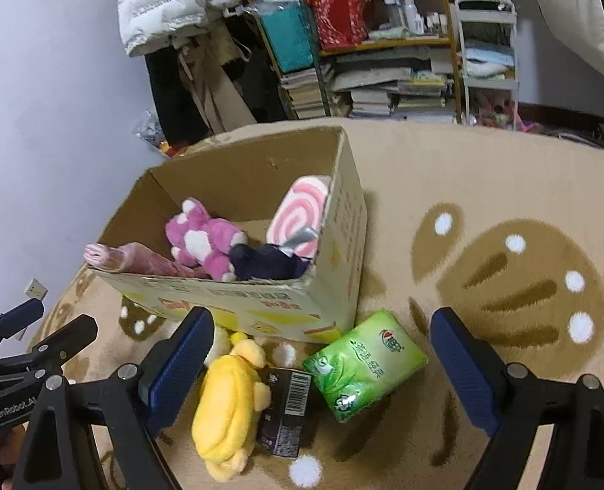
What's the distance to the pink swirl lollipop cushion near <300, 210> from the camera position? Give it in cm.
It's 23.7 cm away.

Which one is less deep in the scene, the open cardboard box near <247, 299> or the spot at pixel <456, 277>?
The closer one is the open cardboard box near <247, 299>.

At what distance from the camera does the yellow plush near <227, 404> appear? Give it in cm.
Looks like 16.3 cm.

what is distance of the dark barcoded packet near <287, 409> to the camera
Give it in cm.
Estimated at 17.3 cm.

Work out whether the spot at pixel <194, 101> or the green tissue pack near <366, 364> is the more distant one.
It would be the spot at pixel <194, 101>.

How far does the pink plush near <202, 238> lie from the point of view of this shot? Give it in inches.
Roughly 11.9 in.

